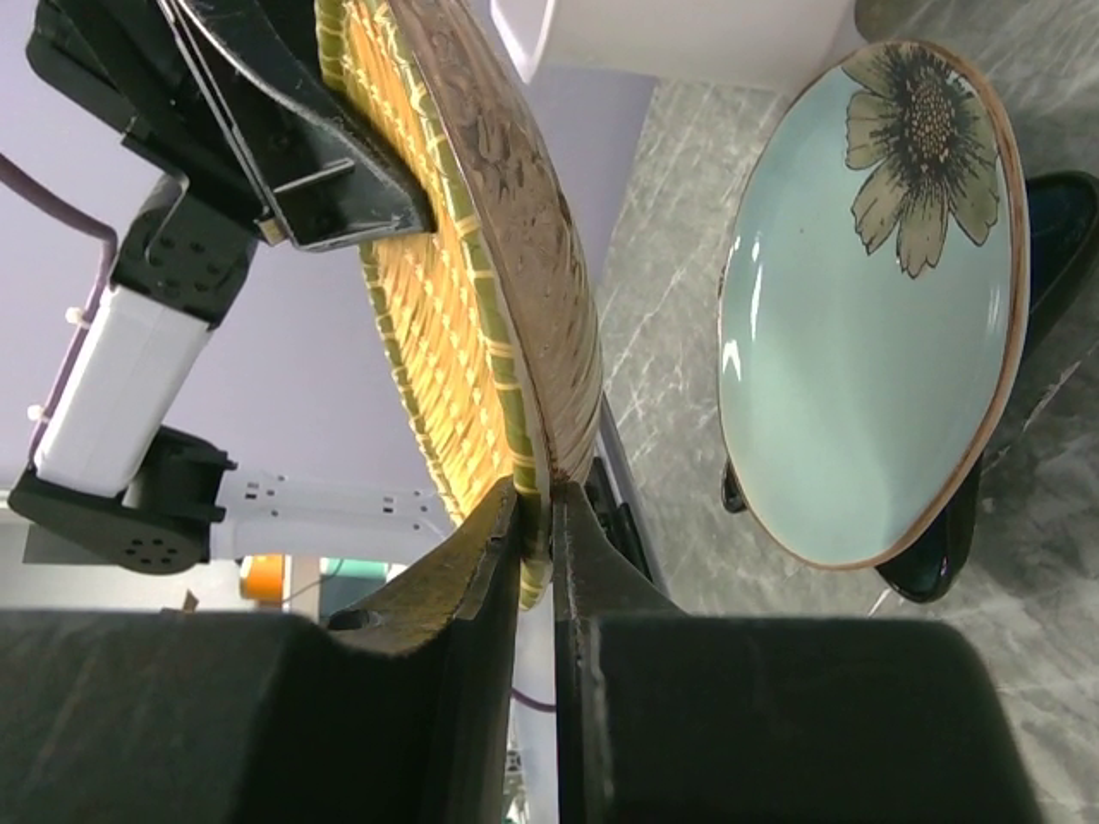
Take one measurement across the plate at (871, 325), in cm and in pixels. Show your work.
True size: about 18.3 cm
Edge pixels: (874, 45), (874, 563)
Apparent size = 563 - 45 = 518 px
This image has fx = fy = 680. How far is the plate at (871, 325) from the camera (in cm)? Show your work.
Distance from the camera = focal length * true size / apparent size = 680 * 18.3 / 518 = 24.0 cm
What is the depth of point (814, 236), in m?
0.301
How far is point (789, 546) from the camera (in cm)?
28.1
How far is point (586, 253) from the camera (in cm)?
75.4
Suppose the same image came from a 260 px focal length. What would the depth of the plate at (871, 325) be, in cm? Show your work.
Distance from the camera = focal length * true size / apparent size = 260 * 18.3 / 518 = 9.2 cm
